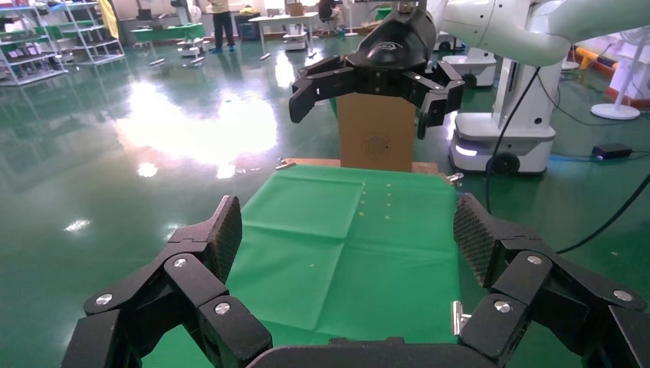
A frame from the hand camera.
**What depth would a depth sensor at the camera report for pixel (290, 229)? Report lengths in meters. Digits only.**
0.85

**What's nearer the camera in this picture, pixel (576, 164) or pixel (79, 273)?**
pixel (79, 273)

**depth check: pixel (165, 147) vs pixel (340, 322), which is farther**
pixel (165, 147)

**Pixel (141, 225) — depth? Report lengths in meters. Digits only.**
2.02

